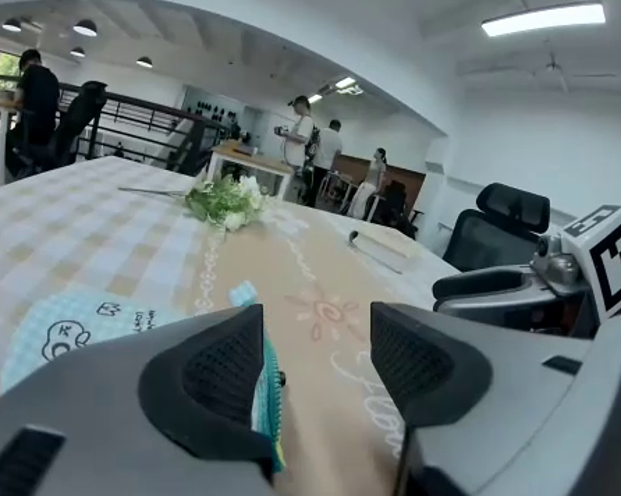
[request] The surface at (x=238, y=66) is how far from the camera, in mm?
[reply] Approximately 3587 millimetres
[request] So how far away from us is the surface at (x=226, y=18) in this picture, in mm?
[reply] Approximately 1442 millimetres
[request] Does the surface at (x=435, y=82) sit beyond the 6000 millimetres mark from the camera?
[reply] No
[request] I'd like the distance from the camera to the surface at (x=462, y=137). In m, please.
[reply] Approximately 2.860 metres
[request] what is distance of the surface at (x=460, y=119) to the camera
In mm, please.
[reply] Approximately 2886 millimetres
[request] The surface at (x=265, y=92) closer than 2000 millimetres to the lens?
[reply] No
